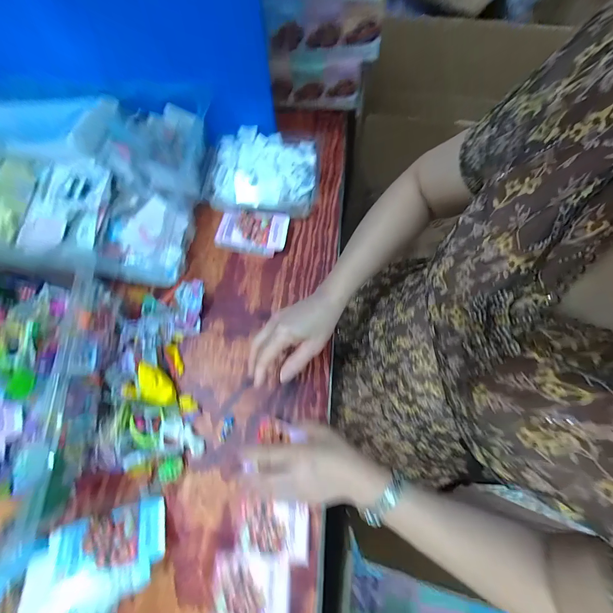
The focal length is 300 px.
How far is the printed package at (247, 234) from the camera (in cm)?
53.2
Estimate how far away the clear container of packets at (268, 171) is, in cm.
56.9
